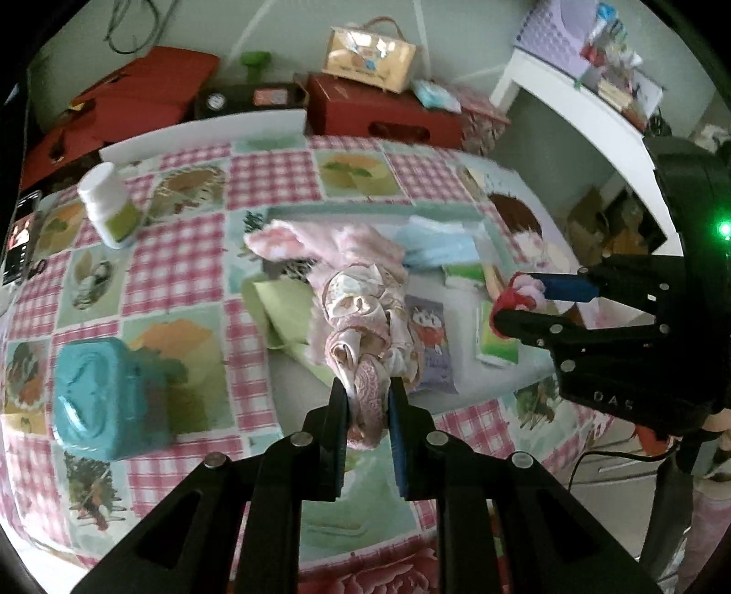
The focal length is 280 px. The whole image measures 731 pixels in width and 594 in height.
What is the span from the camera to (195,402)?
7.73 inches

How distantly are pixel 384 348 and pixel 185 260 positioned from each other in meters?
0.248

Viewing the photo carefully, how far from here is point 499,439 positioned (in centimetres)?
23.6

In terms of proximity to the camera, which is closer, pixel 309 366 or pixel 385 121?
pixel 309 366

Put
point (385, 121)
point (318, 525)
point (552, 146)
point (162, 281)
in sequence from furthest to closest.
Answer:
point (552, 146) → point (385, 121) → point (162, 281) → point (318, 525)

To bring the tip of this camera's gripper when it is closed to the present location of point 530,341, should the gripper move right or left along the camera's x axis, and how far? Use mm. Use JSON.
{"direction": "right", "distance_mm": 91}

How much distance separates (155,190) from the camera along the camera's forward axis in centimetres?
28.3

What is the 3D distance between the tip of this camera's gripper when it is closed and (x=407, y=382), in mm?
21

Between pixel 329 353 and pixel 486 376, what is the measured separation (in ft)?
0.689

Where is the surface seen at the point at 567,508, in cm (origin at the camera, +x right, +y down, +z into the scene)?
(4.9, 4.7, 4.2)

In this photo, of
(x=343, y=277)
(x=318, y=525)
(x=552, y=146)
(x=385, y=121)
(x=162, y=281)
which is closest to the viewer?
(x=343, y=277)

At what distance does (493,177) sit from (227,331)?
52.2 cm

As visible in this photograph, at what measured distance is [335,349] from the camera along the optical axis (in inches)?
4.42

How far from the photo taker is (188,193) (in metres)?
0.293

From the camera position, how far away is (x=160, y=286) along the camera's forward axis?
232mm

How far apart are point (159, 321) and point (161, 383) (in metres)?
0.068

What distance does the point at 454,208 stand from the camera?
0.382 meters

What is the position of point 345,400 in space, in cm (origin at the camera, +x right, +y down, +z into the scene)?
(-0.7, 3.3, 10.2)

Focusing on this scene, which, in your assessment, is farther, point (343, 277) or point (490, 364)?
point (490, 364)

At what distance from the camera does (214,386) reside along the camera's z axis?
0.677 ft

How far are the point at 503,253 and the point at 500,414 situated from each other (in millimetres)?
201

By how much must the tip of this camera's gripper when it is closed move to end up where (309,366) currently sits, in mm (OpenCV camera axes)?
(-44, 8, 91)

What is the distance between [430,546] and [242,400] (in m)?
0.205

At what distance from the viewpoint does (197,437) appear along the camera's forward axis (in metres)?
0.184

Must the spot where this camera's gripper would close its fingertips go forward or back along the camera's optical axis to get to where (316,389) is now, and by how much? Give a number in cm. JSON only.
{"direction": "forward", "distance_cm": 9.2}

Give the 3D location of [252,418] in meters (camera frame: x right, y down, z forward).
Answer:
(-0.090, 0.085, 0.204)

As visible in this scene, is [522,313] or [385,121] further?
[385,121]
